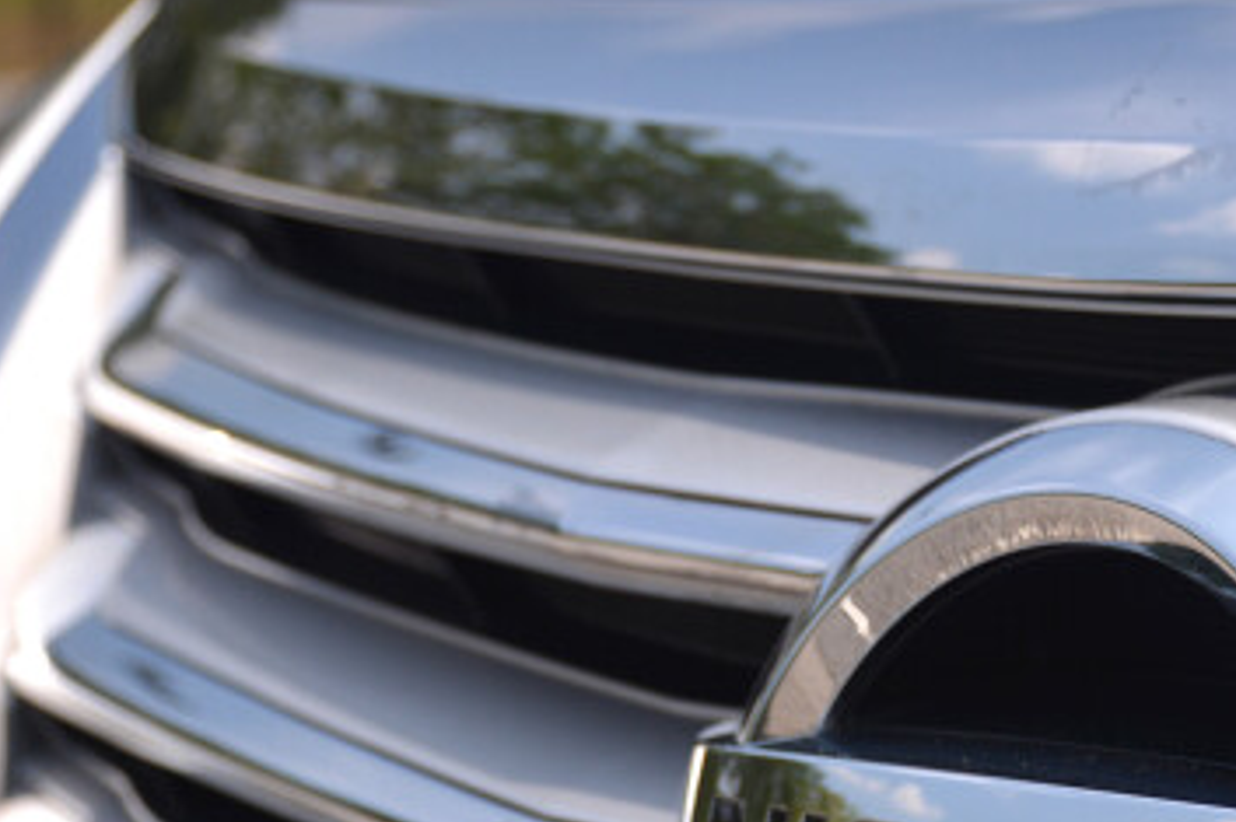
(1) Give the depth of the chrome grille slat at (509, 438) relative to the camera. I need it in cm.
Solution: about 67.9 centimetres
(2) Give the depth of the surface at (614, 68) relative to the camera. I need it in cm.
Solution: about 67.1 centimetres
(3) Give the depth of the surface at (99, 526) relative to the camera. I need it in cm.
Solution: about 76.6 centimetres
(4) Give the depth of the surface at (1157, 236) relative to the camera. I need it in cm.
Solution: about 59.5 centimetres
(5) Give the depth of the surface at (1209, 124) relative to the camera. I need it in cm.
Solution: about 59.7 centimetres
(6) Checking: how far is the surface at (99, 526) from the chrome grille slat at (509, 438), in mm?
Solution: about 116 millimetres
